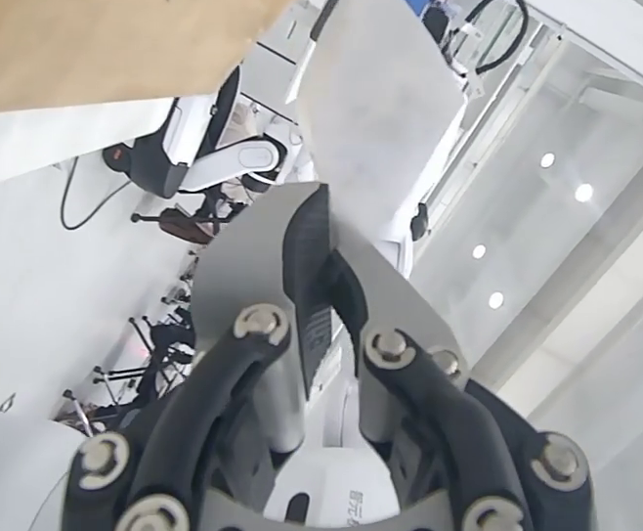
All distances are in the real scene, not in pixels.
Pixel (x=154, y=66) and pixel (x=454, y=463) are 10.4 inches apart.
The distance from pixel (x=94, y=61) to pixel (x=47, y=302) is 102.2 inches.
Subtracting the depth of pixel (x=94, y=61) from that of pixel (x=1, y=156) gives 9.8 inches.
